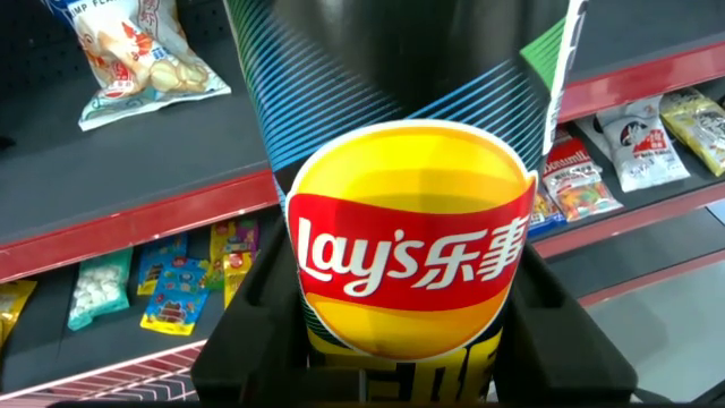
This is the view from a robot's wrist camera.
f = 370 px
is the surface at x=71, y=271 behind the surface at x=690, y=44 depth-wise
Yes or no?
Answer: Yes
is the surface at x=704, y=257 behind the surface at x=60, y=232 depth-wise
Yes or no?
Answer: Yes
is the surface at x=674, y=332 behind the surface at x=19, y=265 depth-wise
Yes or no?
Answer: Yes
